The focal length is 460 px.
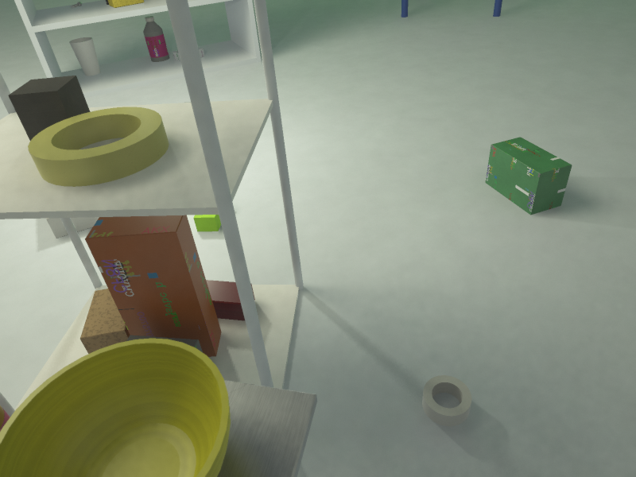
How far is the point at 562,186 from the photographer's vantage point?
0.77 metres

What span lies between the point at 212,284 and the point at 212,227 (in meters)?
0.19

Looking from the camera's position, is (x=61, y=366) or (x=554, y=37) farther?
(x=554, y=37)

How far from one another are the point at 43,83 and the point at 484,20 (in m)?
1.84

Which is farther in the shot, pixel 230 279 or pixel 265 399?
pixel 230 279

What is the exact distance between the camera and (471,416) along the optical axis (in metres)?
0.49

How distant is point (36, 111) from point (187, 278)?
21.8cm

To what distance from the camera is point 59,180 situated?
381 millimetres

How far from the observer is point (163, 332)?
55.4 cm

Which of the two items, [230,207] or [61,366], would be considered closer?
[230,207]

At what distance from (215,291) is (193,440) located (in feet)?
1.34

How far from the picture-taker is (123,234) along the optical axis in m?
0.47

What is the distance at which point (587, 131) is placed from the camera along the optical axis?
1008mm

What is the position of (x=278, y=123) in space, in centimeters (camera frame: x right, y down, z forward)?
(-4.4, -13.0, 52.4)

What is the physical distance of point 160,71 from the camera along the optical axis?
1.59 meters

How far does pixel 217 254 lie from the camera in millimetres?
761

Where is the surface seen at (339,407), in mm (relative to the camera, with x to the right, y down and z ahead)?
(24, 188, 517)
